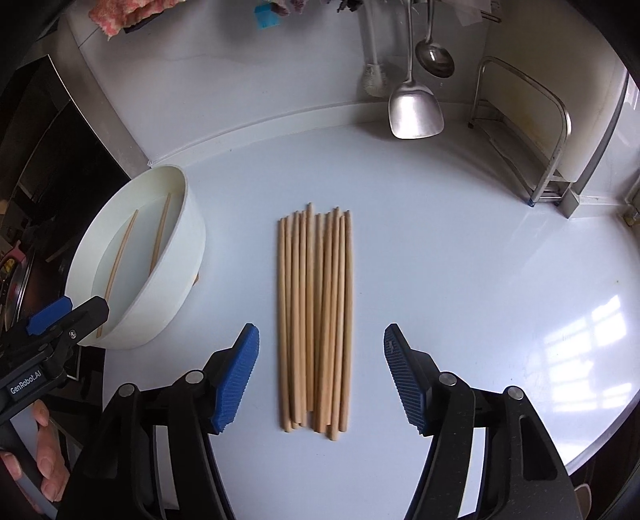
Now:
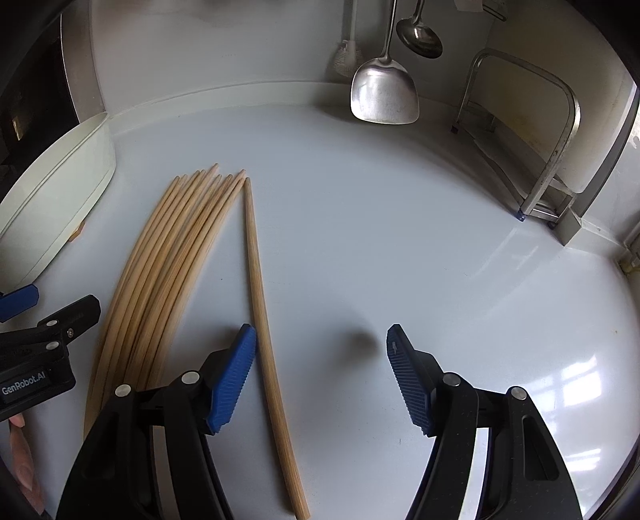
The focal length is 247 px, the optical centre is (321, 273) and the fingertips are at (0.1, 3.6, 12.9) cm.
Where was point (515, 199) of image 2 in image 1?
[526, 190]
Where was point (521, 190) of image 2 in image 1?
[531, 182]
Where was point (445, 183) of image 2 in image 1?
[464, 185]
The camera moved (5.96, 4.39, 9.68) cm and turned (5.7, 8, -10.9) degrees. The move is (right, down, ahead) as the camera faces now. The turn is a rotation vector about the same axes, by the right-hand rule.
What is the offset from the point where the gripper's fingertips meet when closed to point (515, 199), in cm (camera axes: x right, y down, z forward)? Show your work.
In image 1: (526, 190)
Lens distortion: too large to triangulate
Depth ≈ 20.4 cm
Right of the camera ≈ 21.8 cm
Down from the camera ≈ -8.3 cm
From the fingertips = (right, down, depth) - fingertips = (21.8, -8.3, 20.4) - (0.1, 3.6, 12.9) = (21.7, -11.9, 7.5) cm
If I closed now, would that point be between the fingertips? no
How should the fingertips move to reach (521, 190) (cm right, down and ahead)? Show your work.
In image 1: (531, 182)
Lens distortion: too large to triangulate
Depth ≈ 19.7 cm
Right of the camera ≈ 22.5 cm
Down from the camera ≈ -9.4 cm
From the fingertips = (right, down, depth) - fingertips = (22.5, -9.4, 19.7) - (0.1, 3.6, 12.9) = (22.4, -13.0, 6.8) cm
If I closed now, would that point be between the fingertips? no
